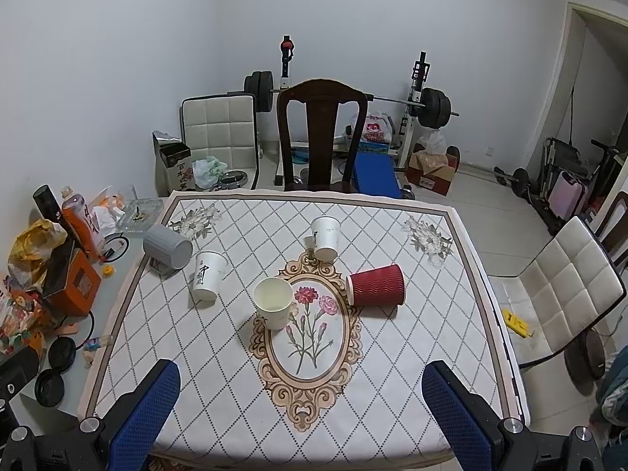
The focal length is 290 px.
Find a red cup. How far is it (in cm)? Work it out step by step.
Pixel: (377, 287)
Endpoints: (347, 293), (404, 283)
Apparent size = sqrt((404 - 347)^2 + (293 - 283)^2) = 58 px
Actual size: about 11.7 cm
Distance from the camera = focal length * actual size / apparent size = 290 * 11.7 / 58 = 58.5 cm
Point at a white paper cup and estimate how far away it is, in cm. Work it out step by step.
Pixel: (324, 227)
Endpoints: (325, 216), (325, 261)
Apparent size = 261 - 216 = 45 px
Actual size: about 10.7 cm
Distance from the camera = focal length * actual size / apparent size = 290 * 10.7 / 45 = 69.0 cm
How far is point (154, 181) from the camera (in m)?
1.186
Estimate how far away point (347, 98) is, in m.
1.153
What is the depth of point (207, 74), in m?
1.516
